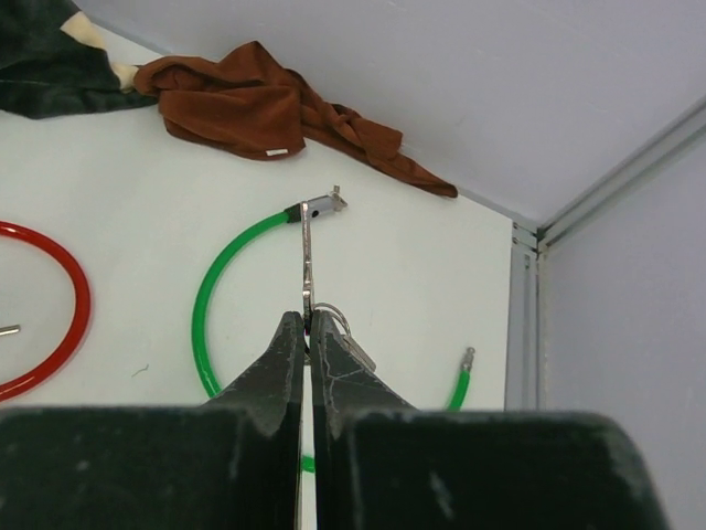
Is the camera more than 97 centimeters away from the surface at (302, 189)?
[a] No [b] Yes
a
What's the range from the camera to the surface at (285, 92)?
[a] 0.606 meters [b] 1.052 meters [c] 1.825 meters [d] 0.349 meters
a
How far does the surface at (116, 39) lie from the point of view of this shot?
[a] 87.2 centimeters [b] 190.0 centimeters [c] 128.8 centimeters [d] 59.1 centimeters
d
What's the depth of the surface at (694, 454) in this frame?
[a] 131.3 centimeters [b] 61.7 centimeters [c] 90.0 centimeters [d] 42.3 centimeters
d
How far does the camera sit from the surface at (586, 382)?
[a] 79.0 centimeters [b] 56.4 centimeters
b
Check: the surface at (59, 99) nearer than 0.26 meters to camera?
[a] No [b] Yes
a
